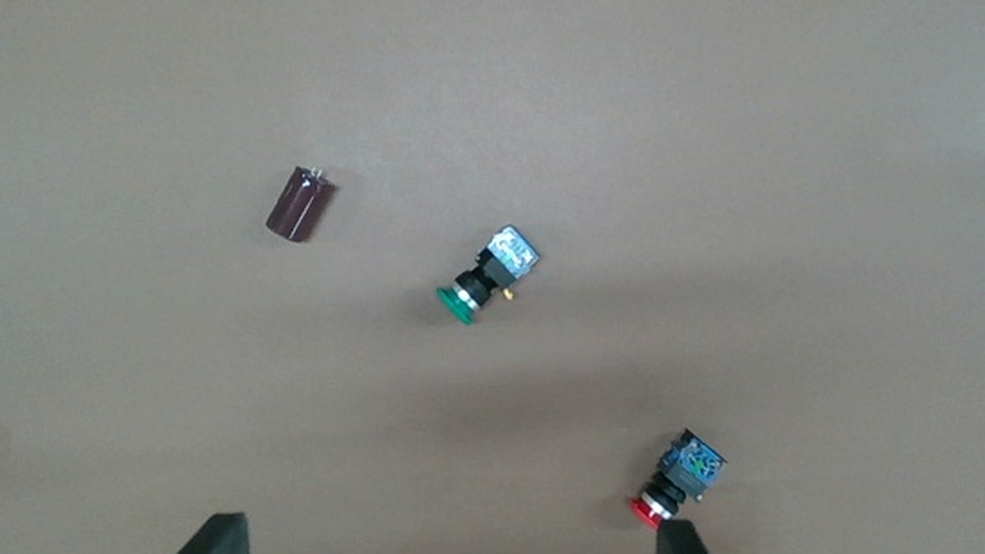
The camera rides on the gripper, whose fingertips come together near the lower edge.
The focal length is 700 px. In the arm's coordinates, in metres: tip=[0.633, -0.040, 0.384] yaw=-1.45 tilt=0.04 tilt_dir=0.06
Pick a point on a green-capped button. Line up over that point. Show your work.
Green-capped button: at (486, 277)
Going straight down, the gripper lands at: (484, 320)
Gap right in the picture ≈ 0.001 m
Gap up in the picture ≈ 0.037 m
Picture right, in the arm's axes = (cos(yaw), sin(yaw)) = (cos(-1.45), sin(-1.45)) = (0.121, -0.993)
Picture up, in the arm's axes = (-sin(yaw), cos(yaw)) = (0.993, 0.121)
Move = gap right × picture right + gap up × picture up = 0.001 × (0.121, -0.993) + 0.037 × (0.993, 0.121) = (0.037, 0.003) m
New position = tip + move = (0.633, -0.040) + (0.037, 0.003) = (0.670, -0.037) m
Distance to move = √(0.037² + 0.003²) = 0.037 m
Already lined up (within 0.02 m)? 0.037 ≥ 0.02, so no
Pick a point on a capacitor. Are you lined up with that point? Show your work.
Capacitor: at (301, 199)
Going straight down, the gripper lands at: (484, 320)
Gap right in the picture ≈ -0.135 m
Gap up in the picture ≈ 0.095 m
Picture right, in the arm's axes = (cos(yaw), sin(yaw)) = (cos(-1.45), sin(-1.45)) = (0.121, -0.993)
Picture up, in the arm's axes = (-sin(yaw), cos(yaw)) = (0.993, 0.121)
Move = gap right × picture right + gap up × picture up = -0.135 × (0.121, -0.993) + 0.095 × (0.993, 0.121) = (0.078, 0.146) m
New position = tip + move = (0.633, -0.040) + (0.078, 0.146) = (0.711, 0.106) m
Distance to move = √(0.078² + 0.146²) = 0.166 m
Lined up (within 0.02 m)? 0.166 ≥ 0.02, so no
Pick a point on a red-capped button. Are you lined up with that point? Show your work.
Red-capped button: at (681, 479)
Going straight down, the gripper lands at: (484, 320)
Gap right in the picture ≈ 0.150 m
Gap up in the picture ≈ -0.122 m
Picture right, in the arm's axes = (cos(yaw), sin(yaw)) = (cos(-1.45), sin(-1.45)) = (0.121, -0.993)
Picture up, in the arm's axes = (-sin(yaw), cos(yaw)) = (0.993, 0.121)
Move = gap right × picture right + gap up × picture up = 0.150 × (0.121, -0.993) + (-0.122) × (0.993, 0.121) = (-0.103, -0.164) m
New position = tip + move = (0.633, -0.040) + (-0.103, -0.164) = (0.530, -0.204) m
Distance to move = √((-0.103)² + (-0.164)²) = 0.194 m
Lined up (within 0.02 m)? 0.194 ≥ 0.02, so no
